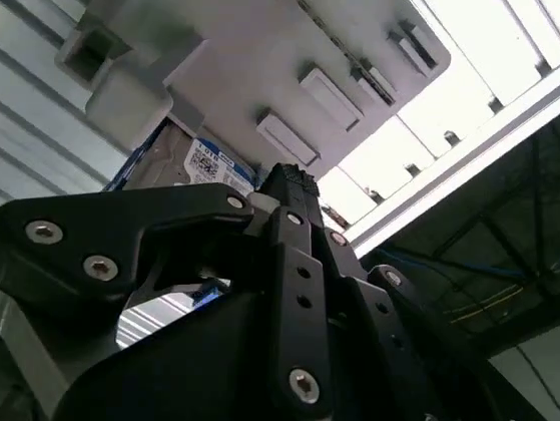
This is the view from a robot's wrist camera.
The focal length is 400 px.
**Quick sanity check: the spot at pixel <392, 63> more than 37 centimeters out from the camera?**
No

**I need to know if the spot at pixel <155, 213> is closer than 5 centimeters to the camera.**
No

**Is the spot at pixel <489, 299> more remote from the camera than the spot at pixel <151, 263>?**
Yes

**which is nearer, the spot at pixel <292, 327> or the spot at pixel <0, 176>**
The spot at pixel <292, 327>

